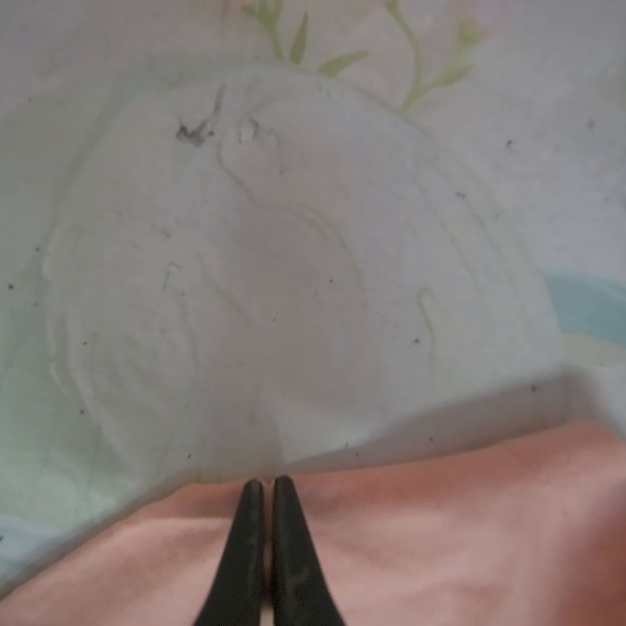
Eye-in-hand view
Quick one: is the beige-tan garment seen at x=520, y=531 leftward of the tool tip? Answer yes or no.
No.
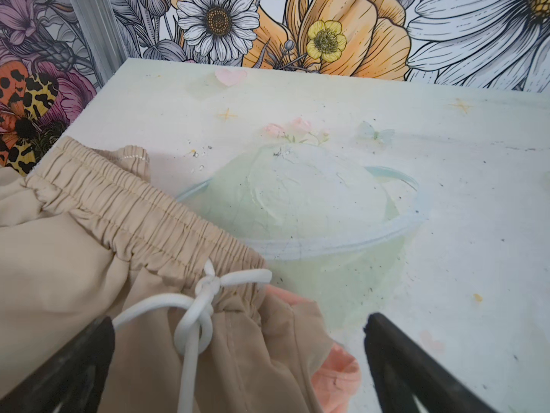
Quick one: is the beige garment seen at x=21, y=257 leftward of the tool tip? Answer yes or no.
Yes.
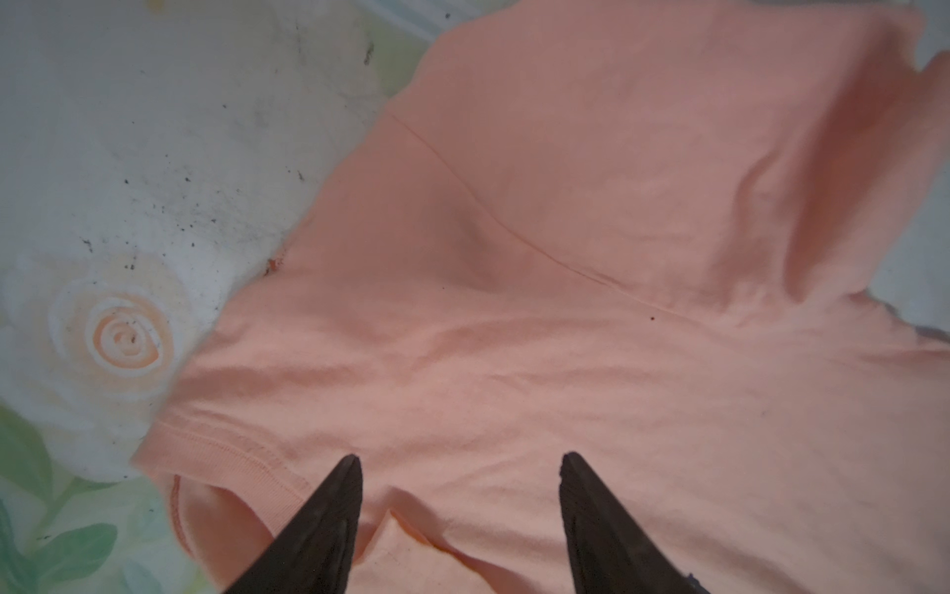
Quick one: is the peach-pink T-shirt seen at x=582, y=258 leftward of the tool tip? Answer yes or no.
No.
